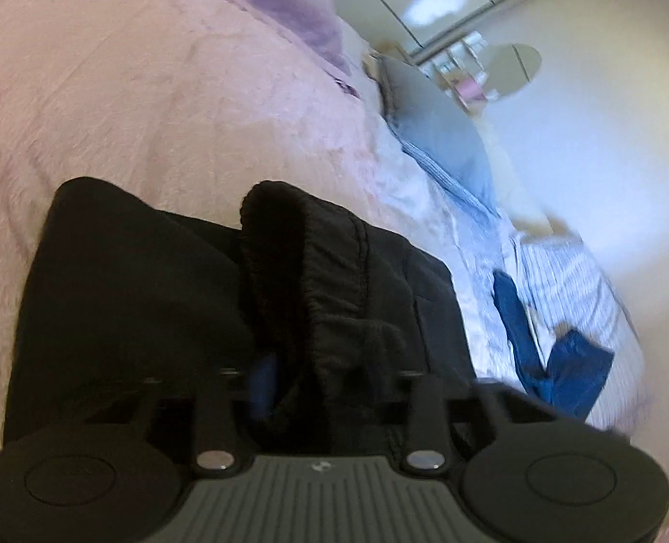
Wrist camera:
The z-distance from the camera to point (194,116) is 26 cm.
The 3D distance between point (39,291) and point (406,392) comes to 13 cm.
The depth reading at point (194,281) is 15 cm.
